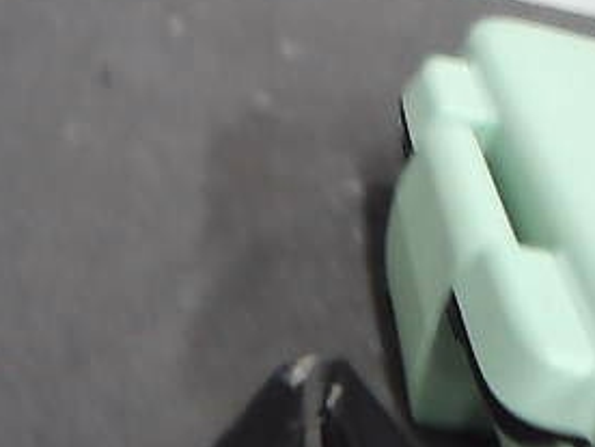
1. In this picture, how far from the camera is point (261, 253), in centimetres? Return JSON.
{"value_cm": 37.4}
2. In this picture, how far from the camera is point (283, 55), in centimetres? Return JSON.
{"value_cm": 52.9}
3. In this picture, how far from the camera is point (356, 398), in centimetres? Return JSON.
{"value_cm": 11.0}
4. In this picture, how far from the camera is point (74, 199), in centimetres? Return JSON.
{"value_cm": 37.0}
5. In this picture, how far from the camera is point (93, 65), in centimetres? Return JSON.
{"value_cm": 46.2}
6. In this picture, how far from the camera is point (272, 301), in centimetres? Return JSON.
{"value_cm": 35.2}
